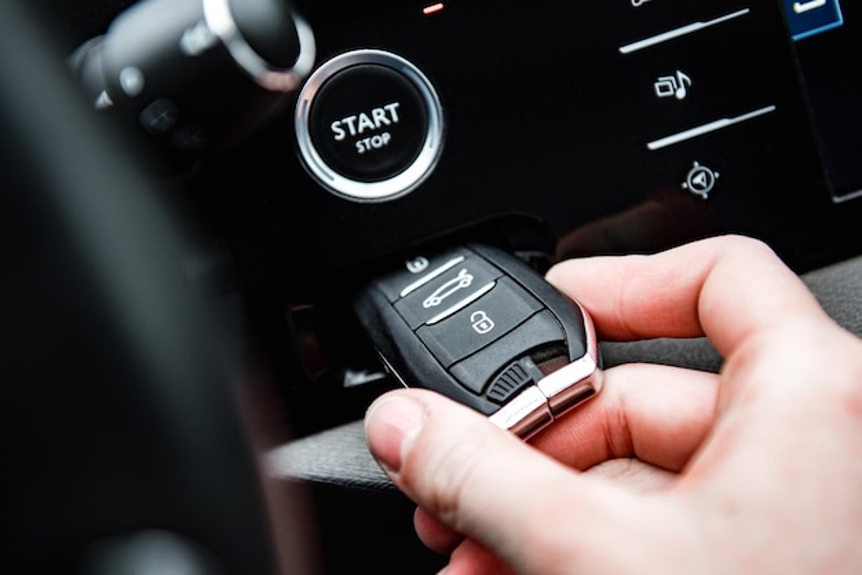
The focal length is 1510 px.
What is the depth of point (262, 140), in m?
0.350
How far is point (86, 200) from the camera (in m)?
0.247
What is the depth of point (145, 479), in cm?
24.7
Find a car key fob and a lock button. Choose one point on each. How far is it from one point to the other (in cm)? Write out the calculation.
Car key fob: pixel (484, 334), depth: about 32.6 cm
Lock button: pixel (479, 322), depth: about 32.9 cm
Difference across the image: about 0.3 cm
Depth difference = 32.9 - 32.6 = 0.3 cm
Straight-line distance = sqrt(difference across the image^2 + depth difference^2) = sqrt(0.3^2 + 0.3^2) = 0.4 cm
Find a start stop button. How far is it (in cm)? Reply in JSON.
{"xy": [369, 125], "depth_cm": 35.3}
